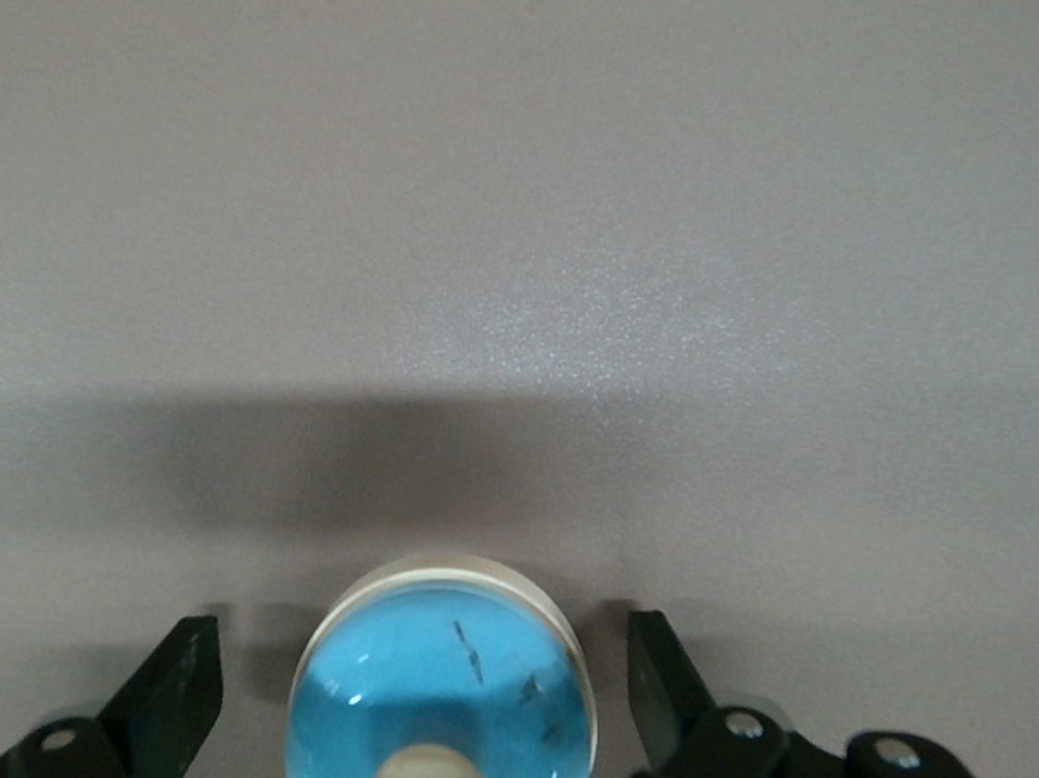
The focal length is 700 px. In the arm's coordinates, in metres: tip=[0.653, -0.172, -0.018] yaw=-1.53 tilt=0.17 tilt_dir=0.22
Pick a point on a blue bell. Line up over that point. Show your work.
Blue bell: pixel (440, 703)
Spot straight below the gripper: (423, 626)
Offset right in the picture ≈ 0.007 m
Offset up in the picture ≈ 0.001 m
Picture right, in the arm's axes = (cos(yaw), sin(yaw)) = (cos(-1.53), sin(-1.53)) = (0.041, -0.999)
Picture up, in the arm's axes = (-sin(yaw), cos(yaw)) = (0.999, 0.041)
Move = offset right × picture right + offset up × picture up = 0.007 × (0.041, -0.999) + 0.001 × (0.999, 0.041) = (0.001, -0.007) m
Target = tip + move = (0.653, -0.172) + (0.001, -0.007) = (0.654, -0.179) m
Distance to move = √(0.001² + (-0.007)²) = 0.007 m
Lined up before moving (within 0.02 m)? 0.007 < 0.02, so yes
